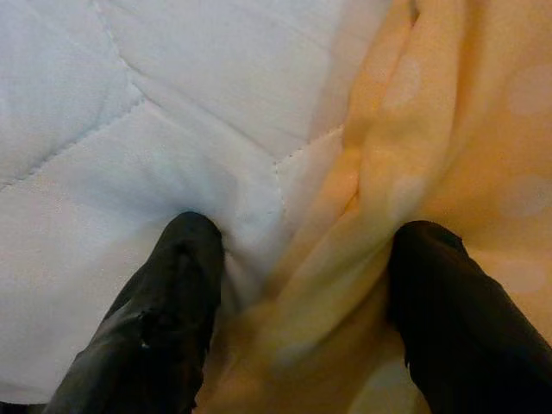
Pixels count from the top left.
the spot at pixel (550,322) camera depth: 0.088 m
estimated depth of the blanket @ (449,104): 0.078 m
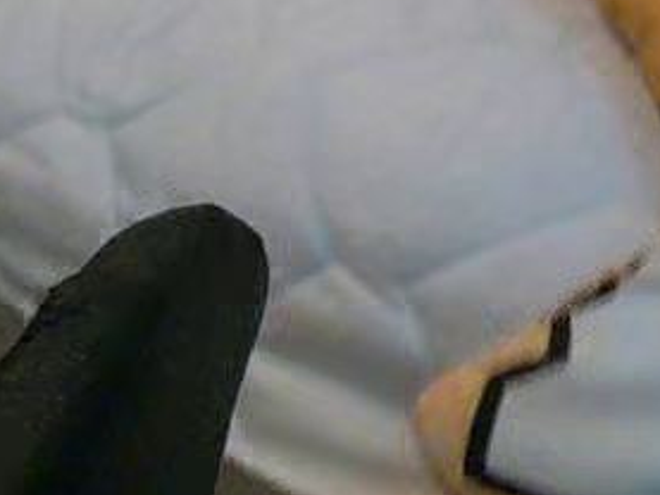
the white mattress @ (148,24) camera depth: 0.496 m
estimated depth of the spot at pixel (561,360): 0.247 m
